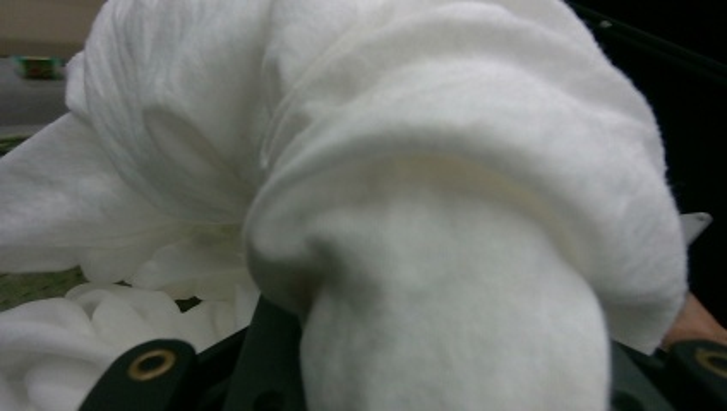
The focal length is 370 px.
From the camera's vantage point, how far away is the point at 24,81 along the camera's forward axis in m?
1.566

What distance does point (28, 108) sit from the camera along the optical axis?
146.0 cm

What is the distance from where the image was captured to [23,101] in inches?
58.12
